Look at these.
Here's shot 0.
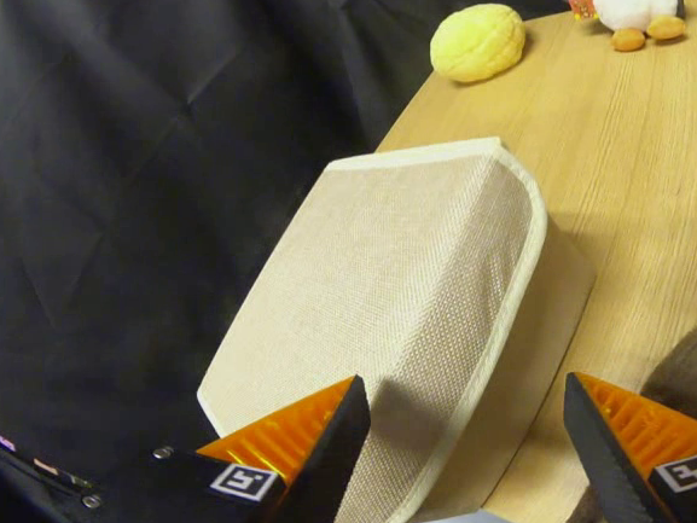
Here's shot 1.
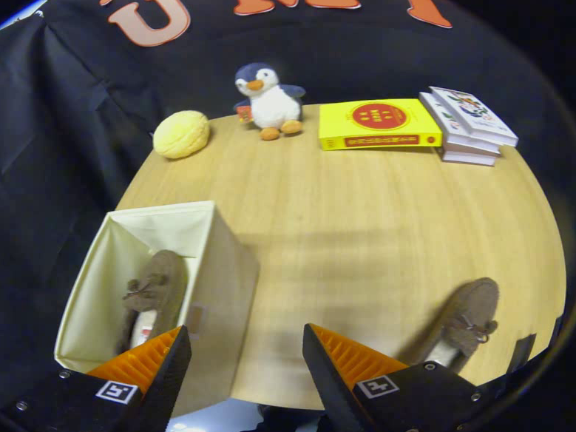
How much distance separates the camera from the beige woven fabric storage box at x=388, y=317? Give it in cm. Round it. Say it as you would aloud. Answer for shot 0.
eighteen centimetres
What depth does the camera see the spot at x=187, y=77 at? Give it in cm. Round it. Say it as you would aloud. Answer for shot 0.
eighty-one centimetres
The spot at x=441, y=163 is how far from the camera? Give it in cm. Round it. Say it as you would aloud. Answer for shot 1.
forty-three centimetres
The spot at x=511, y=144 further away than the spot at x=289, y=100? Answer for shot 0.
no
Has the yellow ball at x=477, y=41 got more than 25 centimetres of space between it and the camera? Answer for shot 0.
yes
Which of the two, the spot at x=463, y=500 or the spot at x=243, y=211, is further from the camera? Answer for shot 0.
the spot at x=243, y=211
